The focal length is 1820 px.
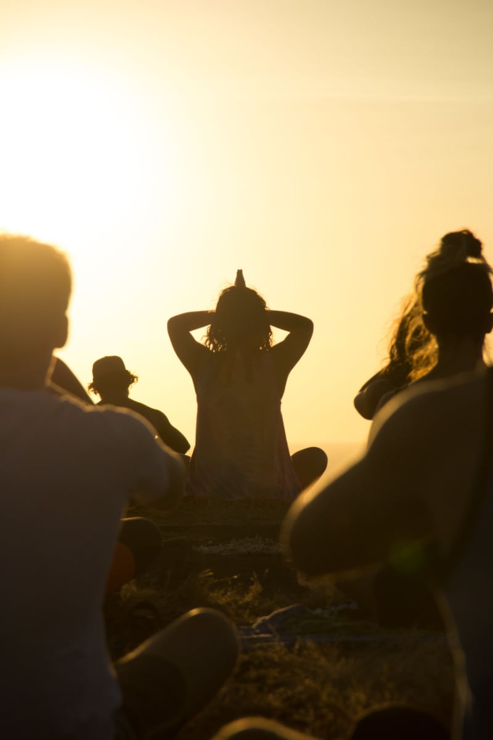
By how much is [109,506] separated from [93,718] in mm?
474

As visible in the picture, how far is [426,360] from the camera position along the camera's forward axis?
730cm

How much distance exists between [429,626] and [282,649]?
25.8 inches

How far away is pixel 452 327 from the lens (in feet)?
16.7

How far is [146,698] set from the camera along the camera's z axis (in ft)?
15.0

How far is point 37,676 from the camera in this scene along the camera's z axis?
13.0ft

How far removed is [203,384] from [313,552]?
39.6 ft

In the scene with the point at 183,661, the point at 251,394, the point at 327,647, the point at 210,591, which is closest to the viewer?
the point at 183,661

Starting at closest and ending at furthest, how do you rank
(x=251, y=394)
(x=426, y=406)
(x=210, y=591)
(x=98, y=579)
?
(x=426, y=406) → (x=98, y=579) → (x=210, y=591) → (x=251, y=394)

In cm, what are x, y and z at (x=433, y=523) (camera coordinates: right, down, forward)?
(37, 30, 362)

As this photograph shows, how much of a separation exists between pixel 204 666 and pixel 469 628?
152 centimetres

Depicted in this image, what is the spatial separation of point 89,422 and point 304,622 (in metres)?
4.65

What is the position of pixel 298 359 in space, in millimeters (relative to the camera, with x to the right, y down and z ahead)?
(470, -97, 16422)

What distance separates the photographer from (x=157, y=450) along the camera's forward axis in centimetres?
439

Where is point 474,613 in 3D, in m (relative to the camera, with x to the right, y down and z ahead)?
(0.45, 0.48, 3.58)

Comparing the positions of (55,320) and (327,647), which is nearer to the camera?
(55,320)

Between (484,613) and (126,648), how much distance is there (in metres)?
4.50

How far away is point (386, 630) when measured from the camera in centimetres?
796

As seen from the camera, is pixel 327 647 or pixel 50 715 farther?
pixel 327 647

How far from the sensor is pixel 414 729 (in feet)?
14.0

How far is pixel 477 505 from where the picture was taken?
11.4 feet

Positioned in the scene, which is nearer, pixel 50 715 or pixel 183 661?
pixel 50 715

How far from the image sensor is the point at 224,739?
407cm
